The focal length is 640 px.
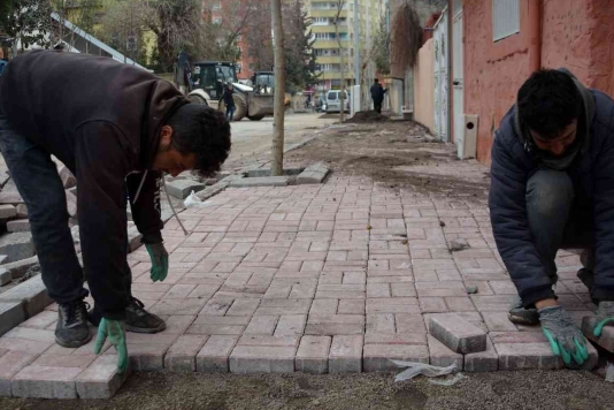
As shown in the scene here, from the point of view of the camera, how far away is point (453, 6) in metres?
11.7

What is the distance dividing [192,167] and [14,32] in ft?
61.4

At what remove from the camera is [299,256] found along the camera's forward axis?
4.19m

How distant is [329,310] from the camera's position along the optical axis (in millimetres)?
3146

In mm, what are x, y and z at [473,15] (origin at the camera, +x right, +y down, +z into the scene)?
(2537, -2888, 9742)

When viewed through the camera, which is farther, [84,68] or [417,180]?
[417,180]

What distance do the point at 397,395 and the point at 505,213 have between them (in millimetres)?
936

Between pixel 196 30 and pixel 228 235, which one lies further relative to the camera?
pixel 196 30

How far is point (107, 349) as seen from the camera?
108 inches

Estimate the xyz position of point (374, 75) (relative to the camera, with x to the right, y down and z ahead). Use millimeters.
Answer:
(4383, -8425, 41595)

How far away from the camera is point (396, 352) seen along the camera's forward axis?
2.62m

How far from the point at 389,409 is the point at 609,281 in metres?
1.10

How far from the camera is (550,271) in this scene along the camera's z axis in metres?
2.89

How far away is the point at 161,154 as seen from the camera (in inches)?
95.8

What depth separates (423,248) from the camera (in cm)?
424

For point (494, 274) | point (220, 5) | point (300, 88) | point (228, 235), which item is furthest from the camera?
point (300, 88)

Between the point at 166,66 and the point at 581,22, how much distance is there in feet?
106

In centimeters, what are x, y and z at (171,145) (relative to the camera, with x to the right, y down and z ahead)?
(-51, -22, 240)

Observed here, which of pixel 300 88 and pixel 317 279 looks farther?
pixel 300 88

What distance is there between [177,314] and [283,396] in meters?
0.94

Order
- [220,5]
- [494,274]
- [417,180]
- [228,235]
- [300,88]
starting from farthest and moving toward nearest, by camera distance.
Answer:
[300,88]
[220,5]
[417,180]
[228,235]
[494,274]

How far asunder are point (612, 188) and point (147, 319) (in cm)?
211

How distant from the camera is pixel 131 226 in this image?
16.5 ft
